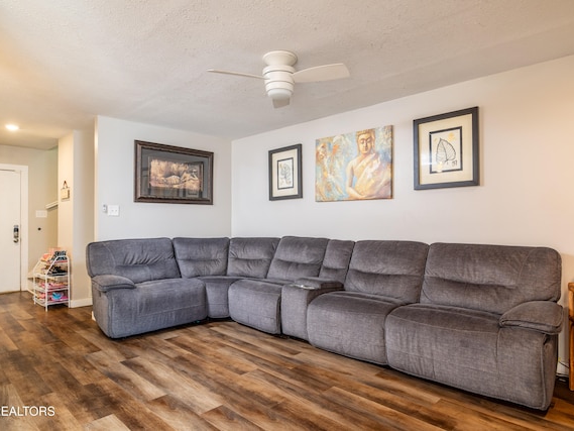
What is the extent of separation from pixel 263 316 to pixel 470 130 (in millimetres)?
2628

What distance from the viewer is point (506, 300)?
259 cm

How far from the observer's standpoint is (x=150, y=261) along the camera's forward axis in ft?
13.8

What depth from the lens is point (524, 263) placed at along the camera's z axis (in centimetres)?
262

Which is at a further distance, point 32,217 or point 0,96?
point 32,217

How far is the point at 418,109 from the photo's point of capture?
3.48 meters

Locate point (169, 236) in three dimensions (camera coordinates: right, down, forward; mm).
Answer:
(-1611, 293, 4826)

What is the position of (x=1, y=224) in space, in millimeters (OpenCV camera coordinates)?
(-4608, 148, 5654)

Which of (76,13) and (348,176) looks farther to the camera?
(348,176)

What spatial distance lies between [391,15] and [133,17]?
5.16 ft

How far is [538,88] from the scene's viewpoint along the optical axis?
2812mm

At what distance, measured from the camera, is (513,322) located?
218 centimetres

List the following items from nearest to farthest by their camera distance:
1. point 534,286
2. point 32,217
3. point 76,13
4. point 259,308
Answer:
1. point 76,13
2. point 534,286
3. point 259,308
4. point 32,217

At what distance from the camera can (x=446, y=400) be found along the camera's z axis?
89.4 inches

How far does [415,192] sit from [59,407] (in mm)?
3325

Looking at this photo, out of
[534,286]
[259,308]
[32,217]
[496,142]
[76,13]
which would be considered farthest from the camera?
[32,217]

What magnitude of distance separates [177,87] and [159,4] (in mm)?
1327

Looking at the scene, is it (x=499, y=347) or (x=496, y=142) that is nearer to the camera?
(x=499, y=347)

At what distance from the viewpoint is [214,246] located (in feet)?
15.4

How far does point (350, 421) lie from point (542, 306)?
4.73ft

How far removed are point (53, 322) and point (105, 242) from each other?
1.14 m

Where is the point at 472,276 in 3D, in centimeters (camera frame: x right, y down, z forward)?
(148, 48, 279)

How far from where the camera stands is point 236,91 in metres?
3.39
